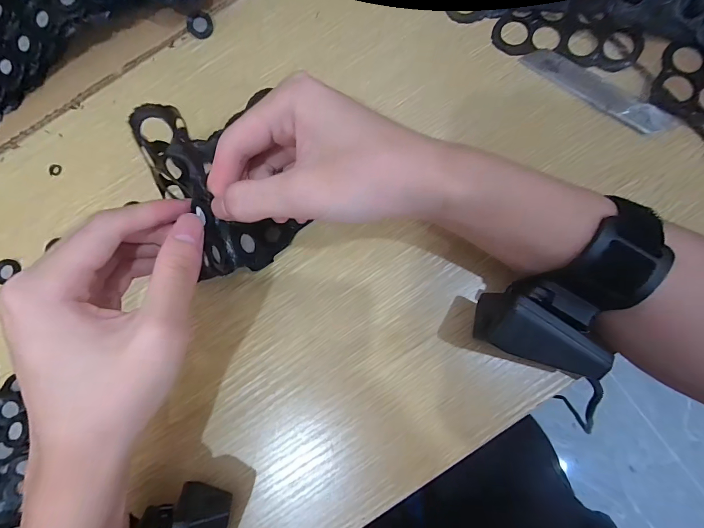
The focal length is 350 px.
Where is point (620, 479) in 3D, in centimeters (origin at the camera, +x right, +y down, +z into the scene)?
(64.1, 51.3, 83.5)

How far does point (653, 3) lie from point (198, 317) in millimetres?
368

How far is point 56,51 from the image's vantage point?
254 millimetres

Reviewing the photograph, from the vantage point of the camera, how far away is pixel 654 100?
234mm

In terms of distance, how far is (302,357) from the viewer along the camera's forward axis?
23.2 cm

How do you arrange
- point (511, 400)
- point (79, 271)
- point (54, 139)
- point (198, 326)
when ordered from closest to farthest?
point (79, 271) → point (511, 400) → point (198, 326) → point (54, 139)

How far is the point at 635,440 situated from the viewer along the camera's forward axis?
81.2 cm

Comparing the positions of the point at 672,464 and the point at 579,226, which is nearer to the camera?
the point at 579,226

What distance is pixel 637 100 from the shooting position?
236 millimetres

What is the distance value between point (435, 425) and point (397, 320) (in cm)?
6.9

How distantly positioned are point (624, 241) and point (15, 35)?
1.321 feet

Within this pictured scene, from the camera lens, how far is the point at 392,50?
26.1 cm

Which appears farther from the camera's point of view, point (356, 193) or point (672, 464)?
point (672, 464)

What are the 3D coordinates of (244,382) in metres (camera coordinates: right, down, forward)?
(-0.071, 0.078, 0.231)

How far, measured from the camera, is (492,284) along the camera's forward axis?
22.9 centimetres

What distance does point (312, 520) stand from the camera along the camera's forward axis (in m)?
0.22

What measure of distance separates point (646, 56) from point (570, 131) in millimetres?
71

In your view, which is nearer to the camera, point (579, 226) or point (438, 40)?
point (579, 226)

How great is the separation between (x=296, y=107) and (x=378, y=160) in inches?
1.85

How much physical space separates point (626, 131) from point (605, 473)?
3.150ft

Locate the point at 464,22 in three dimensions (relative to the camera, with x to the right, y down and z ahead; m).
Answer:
(0.083, -0.178, 0.258)

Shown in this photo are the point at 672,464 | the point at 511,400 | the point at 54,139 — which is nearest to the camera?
the point at 511,400

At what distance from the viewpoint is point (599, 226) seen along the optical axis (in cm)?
16.3
